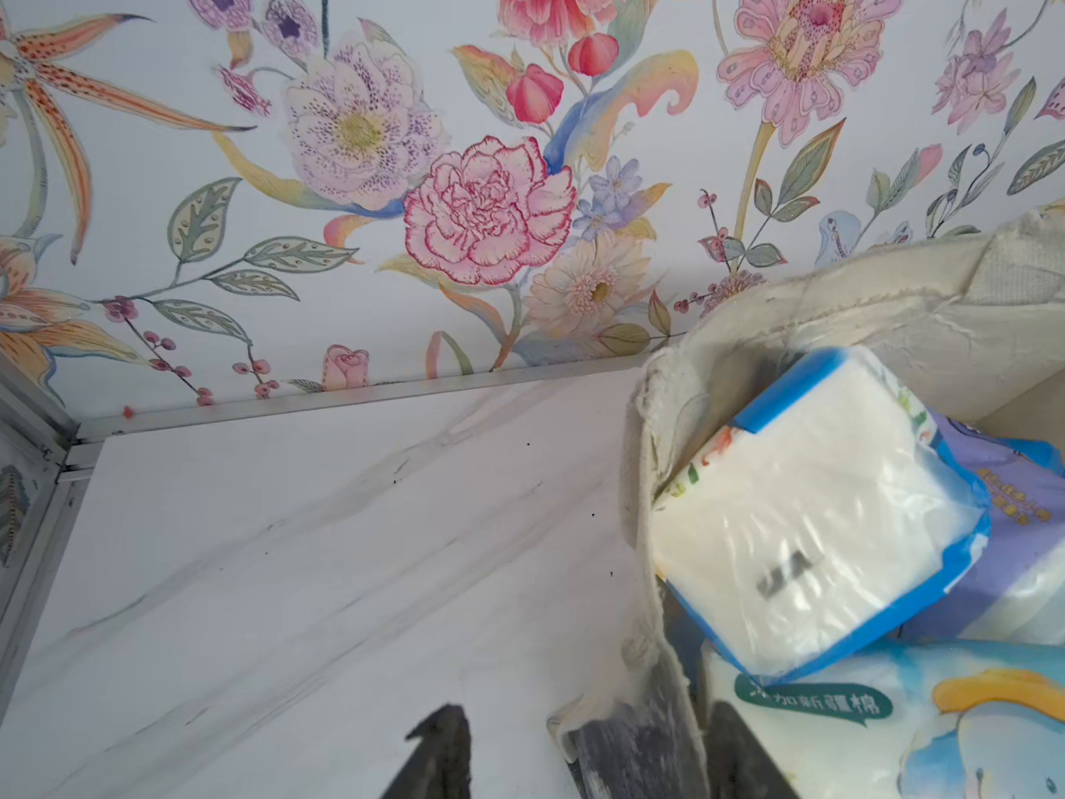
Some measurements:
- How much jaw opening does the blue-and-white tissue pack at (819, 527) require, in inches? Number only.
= 3.4
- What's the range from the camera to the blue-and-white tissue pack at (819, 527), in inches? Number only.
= 5.7
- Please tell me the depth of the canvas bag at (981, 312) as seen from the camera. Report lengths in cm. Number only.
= 20.3
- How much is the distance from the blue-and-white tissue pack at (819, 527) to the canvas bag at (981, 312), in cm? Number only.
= 13.0
